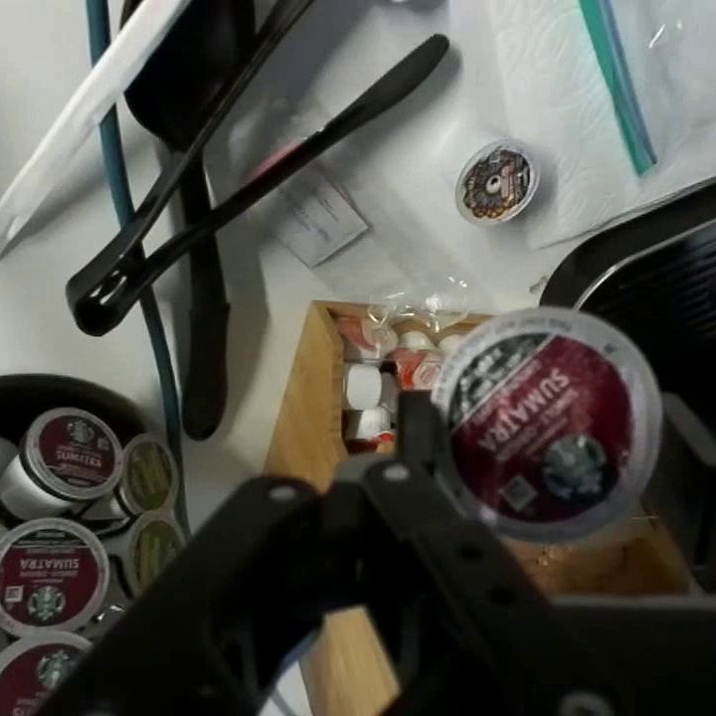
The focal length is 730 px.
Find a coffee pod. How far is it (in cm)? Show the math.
Position in the image: (45, 575)
Opposite edges: (37, 519), (52, 630)
Size in the image = sqrt((52 - 37)^2 + (630 - 519)^2) = 112 px
Real size: about 4.9 cm
Distance = focal length * real size / size in the image = 730 * 4.9 / 112 = 31.9 cm
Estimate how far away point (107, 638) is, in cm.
8.7
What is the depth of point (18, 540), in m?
0.313
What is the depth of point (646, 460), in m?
0.152
